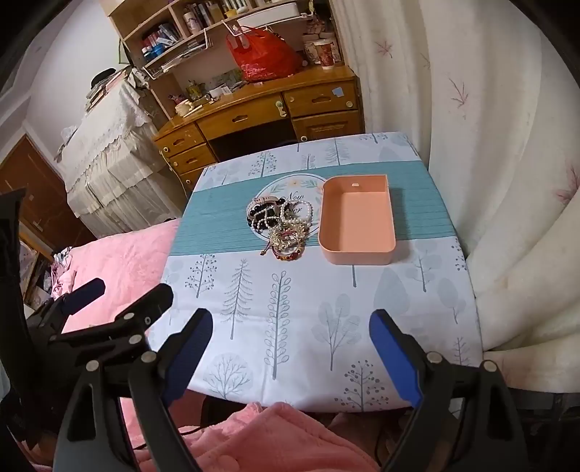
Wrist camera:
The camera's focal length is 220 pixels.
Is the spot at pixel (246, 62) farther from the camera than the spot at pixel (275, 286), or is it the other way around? spot at pixel (246, 62)
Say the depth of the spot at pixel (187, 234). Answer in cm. 55.0
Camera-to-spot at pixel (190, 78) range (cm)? 113.6
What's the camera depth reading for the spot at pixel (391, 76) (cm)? 46.4
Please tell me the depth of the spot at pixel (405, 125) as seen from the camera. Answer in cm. 53.3
